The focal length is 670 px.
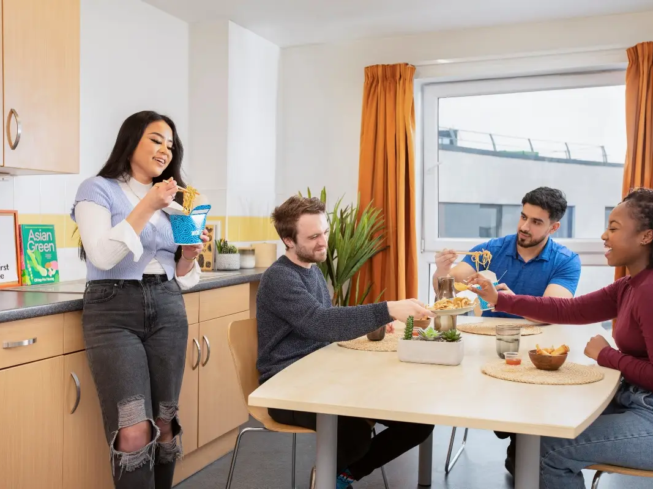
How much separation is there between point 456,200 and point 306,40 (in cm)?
163

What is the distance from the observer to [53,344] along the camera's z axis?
2.38 metres

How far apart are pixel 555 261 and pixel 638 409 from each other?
1.31 metres

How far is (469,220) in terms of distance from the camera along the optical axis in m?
4.94

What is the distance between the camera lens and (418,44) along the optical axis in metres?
4.81

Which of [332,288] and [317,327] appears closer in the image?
[317,327]

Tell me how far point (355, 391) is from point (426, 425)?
0.91 metres

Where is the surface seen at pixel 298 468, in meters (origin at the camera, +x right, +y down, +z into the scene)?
(-0.14, 1.12, 3.33)

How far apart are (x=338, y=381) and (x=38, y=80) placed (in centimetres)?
185

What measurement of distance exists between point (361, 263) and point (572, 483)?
9.25ft

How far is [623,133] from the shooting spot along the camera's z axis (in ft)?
15.0

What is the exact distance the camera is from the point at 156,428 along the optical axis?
92.2 inches

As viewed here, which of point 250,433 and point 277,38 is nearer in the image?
point 250,433

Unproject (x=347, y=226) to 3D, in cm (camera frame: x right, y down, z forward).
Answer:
(14, -12, 459)

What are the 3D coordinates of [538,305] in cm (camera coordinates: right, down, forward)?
(80, 23, 256)

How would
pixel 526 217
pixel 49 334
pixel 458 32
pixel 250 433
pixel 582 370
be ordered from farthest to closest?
1. pixel 458 32
2. pixel 250 433
3. pixel 526 217
4. pixel 49 334
5. pixel 582 370

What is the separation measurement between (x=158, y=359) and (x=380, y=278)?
2679mm

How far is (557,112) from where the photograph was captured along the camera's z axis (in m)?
4.71

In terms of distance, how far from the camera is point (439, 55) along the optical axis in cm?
475

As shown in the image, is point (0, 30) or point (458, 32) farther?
point (458, 32)

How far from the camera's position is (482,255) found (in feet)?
11.1

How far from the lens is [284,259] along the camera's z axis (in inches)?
95.7

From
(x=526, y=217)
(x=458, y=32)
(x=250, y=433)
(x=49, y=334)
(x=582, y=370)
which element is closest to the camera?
(x=582, y=370)
